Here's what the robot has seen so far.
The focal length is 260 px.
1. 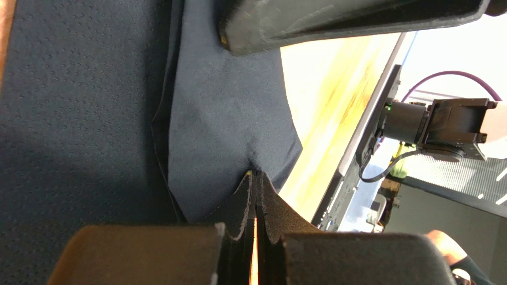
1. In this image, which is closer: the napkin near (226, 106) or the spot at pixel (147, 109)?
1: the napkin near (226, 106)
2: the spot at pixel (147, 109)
2
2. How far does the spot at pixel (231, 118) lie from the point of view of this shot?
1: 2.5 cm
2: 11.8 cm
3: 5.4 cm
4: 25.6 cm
2
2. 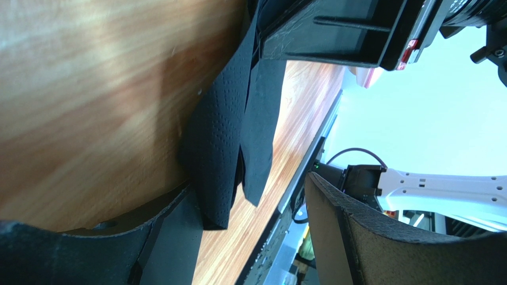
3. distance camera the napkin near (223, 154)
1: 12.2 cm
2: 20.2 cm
1
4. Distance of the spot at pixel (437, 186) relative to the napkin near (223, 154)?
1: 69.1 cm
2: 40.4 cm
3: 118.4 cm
2
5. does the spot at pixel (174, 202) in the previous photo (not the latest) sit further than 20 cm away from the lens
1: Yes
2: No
2
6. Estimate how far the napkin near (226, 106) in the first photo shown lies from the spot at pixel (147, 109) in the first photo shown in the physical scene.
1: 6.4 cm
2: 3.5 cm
2
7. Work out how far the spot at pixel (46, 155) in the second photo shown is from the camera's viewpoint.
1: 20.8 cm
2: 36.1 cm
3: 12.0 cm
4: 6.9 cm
4
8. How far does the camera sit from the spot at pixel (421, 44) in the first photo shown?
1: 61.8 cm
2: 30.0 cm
1
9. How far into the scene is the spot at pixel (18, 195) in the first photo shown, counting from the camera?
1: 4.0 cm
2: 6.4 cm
2
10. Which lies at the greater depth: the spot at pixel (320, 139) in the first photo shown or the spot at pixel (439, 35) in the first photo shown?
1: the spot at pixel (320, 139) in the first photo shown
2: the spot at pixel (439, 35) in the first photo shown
2
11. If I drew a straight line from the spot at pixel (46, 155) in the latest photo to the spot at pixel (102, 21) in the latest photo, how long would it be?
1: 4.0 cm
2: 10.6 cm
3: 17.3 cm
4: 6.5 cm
1
